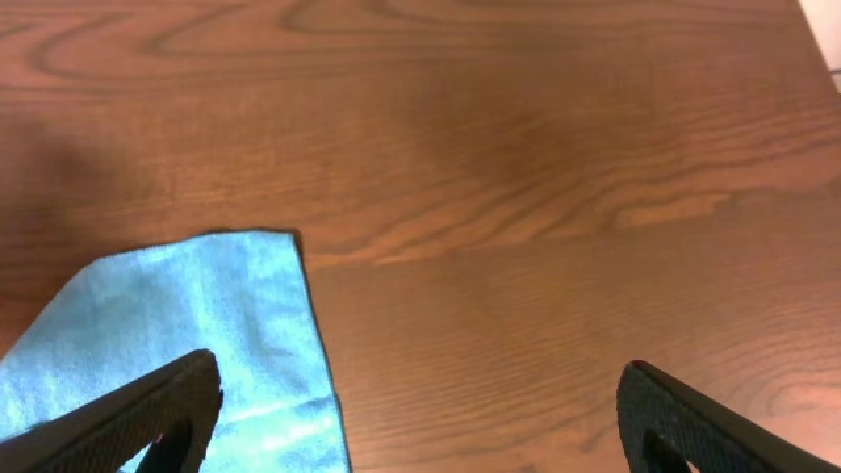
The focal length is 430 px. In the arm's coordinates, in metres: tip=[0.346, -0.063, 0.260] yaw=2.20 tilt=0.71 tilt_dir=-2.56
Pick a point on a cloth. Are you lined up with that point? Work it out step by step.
Cloth: pixel (208, 291)
Going straight down, the gripper lands at: (404, 365)
Gap right in the picture ≈ -0.166 m
Gap up in the picture ≈ 0.058 m
Picture right, in the arm's axes = (cos(yaw), sin(yaw)) = (cos(2.20), sin(2.20)) = (-0.589, 0.808)
Picture up, in the arm's axes = (-sin(yaw), cos(yaw)) = (-0.808, -0.589)
Move = gap right * picture right + gap up * picture up = -0.166 * (-0.589, 0.808) + 0.058 * (-0.808, -0.589) = (0.051, -0.168) m
Target = tip + move = (0.346, -0.063) + (0.051, -0.168) = (0.397, -0.231) m
Length of the move = sqrt(0.051^2 + (-0.168)^2) = 0.176 m
Lined up (within 0.02 m)? 0.176 >= 0.02, so no
